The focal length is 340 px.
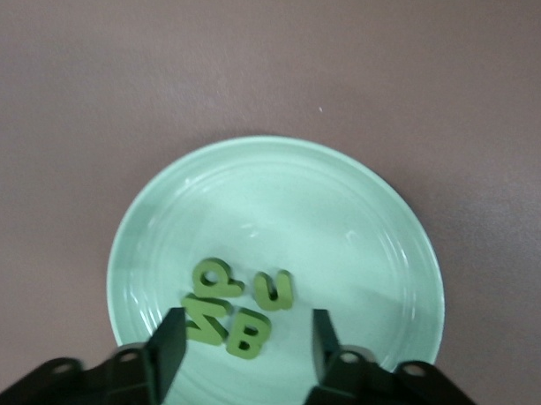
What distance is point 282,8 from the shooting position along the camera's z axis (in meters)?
0.200

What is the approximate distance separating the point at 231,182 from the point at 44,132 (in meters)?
0.137

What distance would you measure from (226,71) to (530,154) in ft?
0.602

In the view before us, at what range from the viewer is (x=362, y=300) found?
21.1 centimetres

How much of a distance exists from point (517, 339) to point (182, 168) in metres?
0.229

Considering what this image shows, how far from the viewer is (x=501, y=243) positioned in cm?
20.2

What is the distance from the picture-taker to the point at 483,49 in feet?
0.622

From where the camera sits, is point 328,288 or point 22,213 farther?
point 22,213

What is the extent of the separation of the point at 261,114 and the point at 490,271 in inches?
6.63

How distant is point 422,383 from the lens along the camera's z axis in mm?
99

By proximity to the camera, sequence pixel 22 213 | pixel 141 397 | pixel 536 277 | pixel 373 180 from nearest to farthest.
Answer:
pixel 141 397 < pixel 373 180 < pixel 536 277 < pixel 22 213

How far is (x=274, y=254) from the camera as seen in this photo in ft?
0.709

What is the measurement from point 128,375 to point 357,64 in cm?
18.9

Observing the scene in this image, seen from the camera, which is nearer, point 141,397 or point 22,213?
point 141,397

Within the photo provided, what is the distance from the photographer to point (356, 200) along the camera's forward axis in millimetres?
196

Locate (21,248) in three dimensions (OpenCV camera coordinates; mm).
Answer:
(-182, 34, 247)

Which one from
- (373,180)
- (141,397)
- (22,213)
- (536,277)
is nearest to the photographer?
(141,397)

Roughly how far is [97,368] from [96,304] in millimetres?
147

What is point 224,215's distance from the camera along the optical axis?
0.216 metres

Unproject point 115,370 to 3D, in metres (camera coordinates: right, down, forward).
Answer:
(-0.049, 0.053, 0.106)

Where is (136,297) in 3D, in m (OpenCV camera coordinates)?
(-0.088, 0.062, 0.222)

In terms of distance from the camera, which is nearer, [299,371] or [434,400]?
[434,400]

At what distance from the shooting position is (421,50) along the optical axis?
0.635 feet
